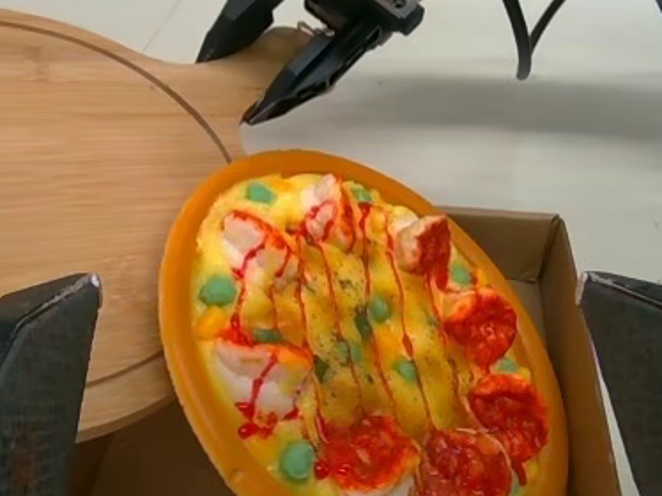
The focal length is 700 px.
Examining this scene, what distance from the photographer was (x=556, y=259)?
31.8 cm

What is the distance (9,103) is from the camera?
26.0 cm

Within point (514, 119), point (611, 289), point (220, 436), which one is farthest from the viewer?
point (514, 119)

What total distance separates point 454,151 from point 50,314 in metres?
0.349

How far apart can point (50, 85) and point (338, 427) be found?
176 mm

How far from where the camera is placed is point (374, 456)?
0.220 metres

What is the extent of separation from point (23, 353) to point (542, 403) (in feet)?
0.742

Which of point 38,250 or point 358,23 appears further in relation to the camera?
point 358,23

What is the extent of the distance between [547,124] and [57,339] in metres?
0.386

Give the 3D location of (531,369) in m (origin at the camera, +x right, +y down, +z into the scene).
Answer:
(0.075, 0.046, 0.273)

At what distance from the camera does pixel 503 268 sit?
1.115ft

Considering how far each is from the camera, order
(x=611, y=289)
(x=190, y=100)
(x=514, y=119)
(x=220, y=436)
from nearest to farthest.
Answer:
(x=611, y=289) < (x=220, y=436) < (x=190, y=100) < (x=514, y=119)

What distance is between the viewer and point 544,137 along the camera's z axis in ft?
1.356

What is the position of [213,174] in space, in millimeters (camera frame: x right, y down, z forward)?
(-44, -27, 256)

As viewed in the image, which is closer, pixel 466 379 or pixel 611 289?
pixel 611 289

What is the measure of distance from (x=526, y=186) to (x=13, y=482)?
347 mm

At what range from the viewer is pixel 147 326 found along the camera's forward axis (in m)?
0.230

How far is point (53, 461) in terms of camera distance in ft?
0.254

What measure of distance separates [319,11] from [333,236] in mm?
124

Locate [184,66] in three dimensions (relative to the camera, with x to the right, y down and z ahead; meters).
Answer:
(-0.066, -0.082, 0.310)

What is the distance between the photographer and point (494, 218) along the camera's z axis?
1.067 ft

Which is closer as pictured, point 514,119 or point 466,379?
point 466,379

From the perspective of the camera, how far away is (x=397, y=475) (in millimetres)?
219
